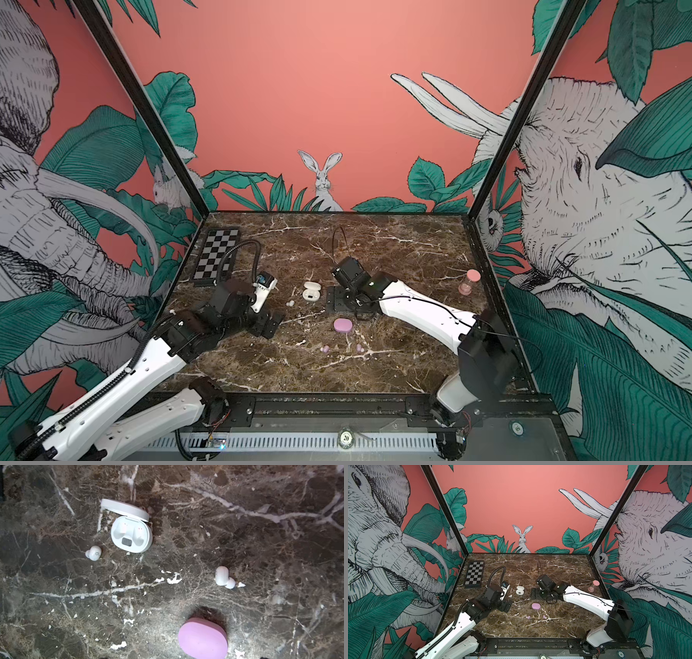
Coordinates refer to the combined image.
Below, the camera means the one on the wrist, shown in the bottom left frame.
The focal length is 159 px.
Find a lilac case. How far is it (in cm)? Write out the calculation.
Pixel: (202, 640)
Opposite edges: (179, 630), (227, 650)
Size in the image = √((227 − 179)² + (650 − 630)²) = 52 px
True size ≈ 5.8 cm
Depth = focal length × true size ÷ size in the image = 159 × 5.8 ÷ 52 = 17.7 cm
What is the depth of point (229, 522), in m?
0.190
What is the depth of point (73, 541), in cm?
26.3
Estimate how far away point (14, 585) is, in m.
0.316
